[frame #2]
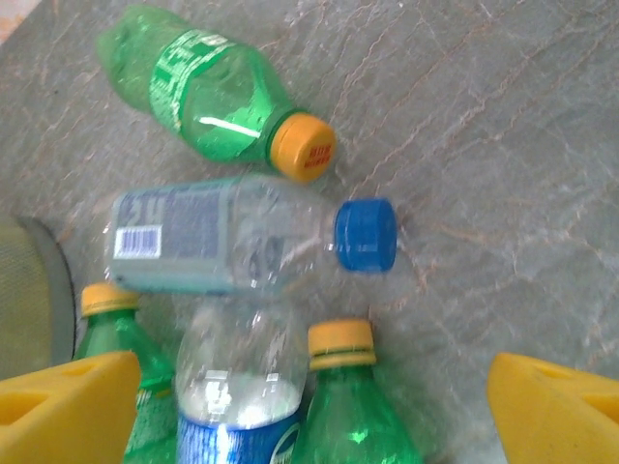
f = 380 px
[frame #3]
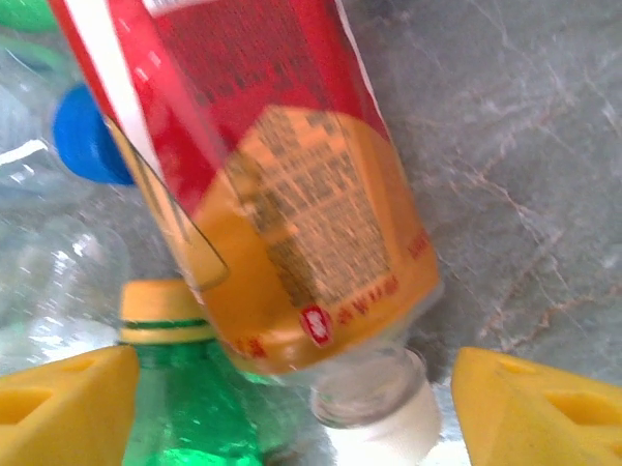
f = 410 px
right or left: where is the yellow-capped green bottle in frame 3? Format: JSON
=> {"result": "left"}
